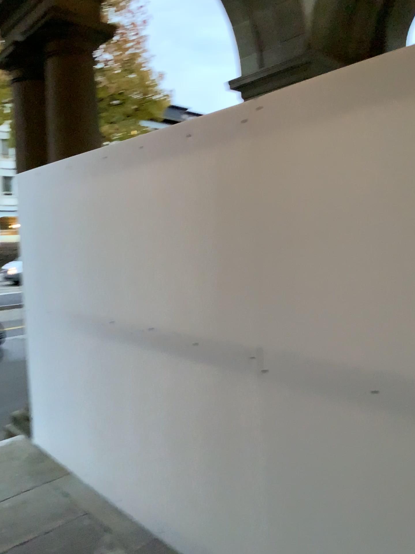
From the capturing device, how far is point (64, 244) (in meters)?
3.15

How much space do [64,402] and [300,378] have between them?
225cm

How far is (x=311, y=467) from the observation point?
1731mm

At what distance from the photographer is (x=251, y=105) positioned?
1.83 meters

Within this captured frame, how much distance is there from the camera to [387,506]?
1.52 m

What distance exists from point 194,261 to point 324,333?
74 cm

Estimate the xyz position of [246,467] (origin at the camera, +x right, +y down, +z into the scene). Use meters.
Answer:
(0.17, 0.82, 1.99)

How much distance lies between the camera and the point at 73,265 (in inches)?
121

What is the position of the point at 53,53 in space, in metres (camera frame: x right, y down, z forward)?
(-1.17, -1.70, 3.48)

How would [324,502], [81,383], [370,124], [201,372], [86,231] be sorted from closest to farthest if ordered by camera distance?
[370,124]
[324,502]
[201,372]
[86,231]
[81,383]

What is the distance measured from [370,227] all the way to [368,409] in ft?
1.98

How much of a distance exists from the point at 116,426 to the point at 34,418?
4.68ft

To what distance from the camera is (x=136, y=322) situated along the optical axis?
2565 mm

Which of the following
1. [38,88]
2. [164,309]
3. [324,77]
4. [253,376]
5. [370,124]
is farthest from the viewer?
[38,88]

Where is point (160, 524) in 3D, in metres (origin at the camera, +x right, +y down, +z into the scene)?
(-0.26, 1.33, 2.49)

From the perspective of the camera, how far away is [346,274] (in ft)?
5.12

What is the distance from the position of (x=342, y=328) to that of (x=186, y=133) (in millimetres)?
1143

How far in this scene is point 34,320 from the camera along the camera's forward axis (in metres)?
3.69

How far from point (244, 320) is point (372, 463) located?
0.71 metres

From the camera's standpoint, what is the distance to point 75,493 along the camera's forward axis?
2851 mm

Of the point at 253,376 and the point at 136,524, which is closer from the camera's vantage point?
the point at 253,376

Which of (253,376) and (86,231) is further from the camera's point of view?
(86,231)

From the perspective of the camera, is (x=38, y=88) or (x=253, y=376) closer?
(x=253, y=376)
